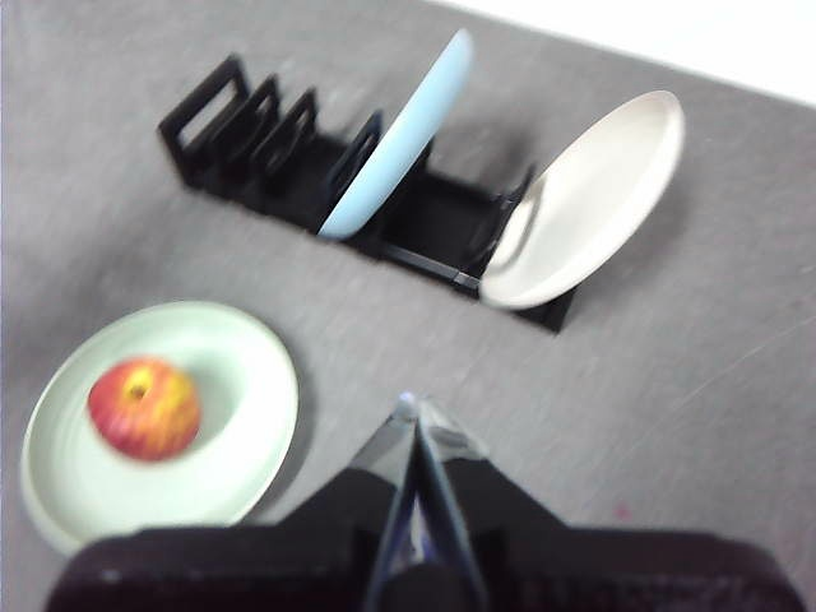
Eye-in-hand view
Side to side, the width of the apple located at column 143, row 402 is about 7.7 cm.
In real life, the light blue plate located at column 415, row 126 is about 18.2 cm long.
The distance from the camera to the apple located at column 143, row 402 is 39.7 cm.
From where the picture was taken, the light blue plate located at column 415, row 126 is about 39.5 cm away.
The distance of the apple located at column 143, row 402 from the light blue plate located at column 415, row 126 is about 26.6 cm.
